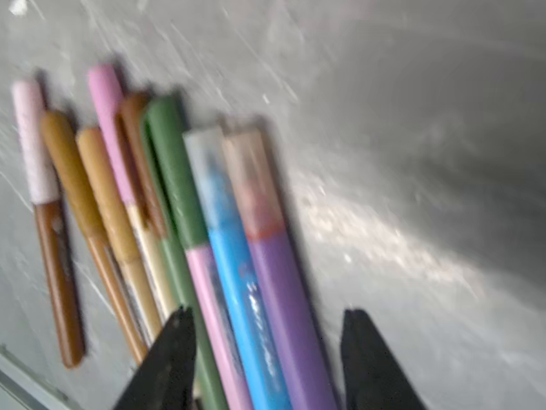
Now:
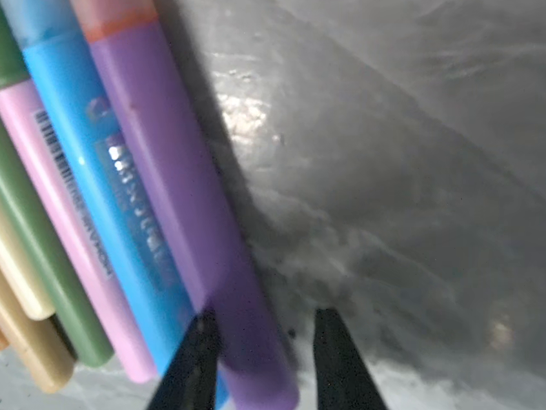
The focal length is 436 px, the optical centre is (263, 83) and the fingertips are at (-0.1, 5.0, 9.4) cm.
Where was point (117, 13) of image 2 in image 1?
[266, 226]
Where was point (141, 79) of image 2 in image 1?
[275, 265]
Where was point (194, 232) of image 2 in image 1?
[301, 366]
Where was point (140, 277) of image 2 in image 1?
[262, 385]
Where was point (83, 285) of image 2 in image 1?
[222, 380]
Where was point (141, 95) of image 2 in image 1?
[275, 275]
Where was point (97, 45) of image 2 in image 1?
[253, 243]
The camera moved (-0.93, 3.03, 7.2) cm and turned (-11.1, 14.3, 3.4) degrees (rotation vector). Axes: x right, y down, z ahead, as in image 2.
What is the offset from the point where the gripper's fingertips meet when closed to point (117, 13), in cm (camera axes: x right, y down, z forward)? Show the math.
Match in image 1: (266, 226)
Lens distortion: small, but non-square pixels can throw off triangulation
Estimated depth ≈ 8.6 cm
Right of the camera = (x − centre x) × depth / focal length = (117 − 263) × 8.6 / 436 = -2.9 cm
Down from the camera = (y − centre y) × depth / focal length = (13 − 83) × 8.6 / 436 = -1.4 cm
Offset = (right, down, depth) − fingertips = (-2.9, -1.4, 8.6) − (-0.1, 5.0, 9.4) = (-2.8, -6.4, -0.8) cm
Would the fingertips close on that exact spot? no
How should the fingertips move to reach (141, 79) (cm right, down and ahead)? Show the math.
Match in image 1: (275, 265)
Lens distortion: small, but non-square pixels can throw off triangulation
Estimated depth ≈ 8.8 cm
Right of the camera = (x − centre x) × depth / focal length = (141 − 263) × 8.8 / 436 = -2.5 cm
Down from the camera = (y − centre y) × depth / focal length = (79 − 83) × 8.8 / 436 = -0.1 cm
Offset = (right, down, depth) − fingertips = (-2.5, -0.1, 8.8) − (-0.1, 5.0, 9.4) = (-2.4, -5.1, -0.6) cm
Would the fingertips close on that exact spot? no
